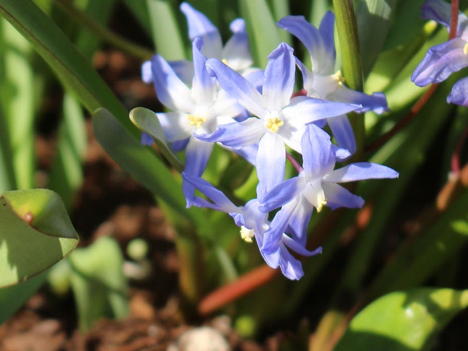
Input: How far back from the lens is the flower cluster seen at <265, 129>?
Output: 237 mm
